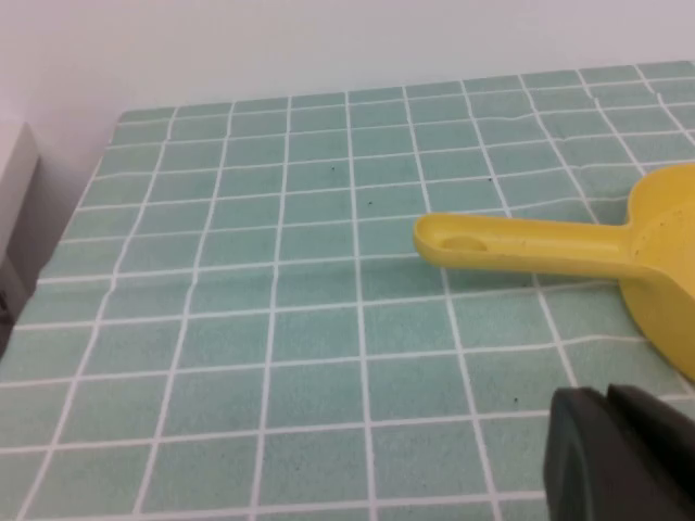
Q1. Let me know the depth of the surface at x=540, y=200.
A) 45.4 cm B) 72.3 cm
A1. A)

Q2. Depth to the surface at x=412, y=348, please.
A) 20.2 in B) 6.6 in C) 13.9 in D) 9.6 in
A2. C)

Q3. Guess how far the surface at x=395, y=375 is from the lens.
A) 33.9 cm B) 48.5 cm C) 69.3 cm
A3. A)

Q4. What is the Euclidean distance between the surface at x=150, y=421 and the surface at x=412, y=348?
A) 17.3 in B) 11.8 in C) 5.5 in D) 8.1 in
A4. C)

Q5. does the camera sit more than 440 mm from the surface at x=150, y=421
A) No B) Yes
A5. A)

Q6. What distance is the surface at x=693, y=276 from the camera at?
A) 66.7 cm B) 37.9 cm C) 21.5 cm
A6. B)

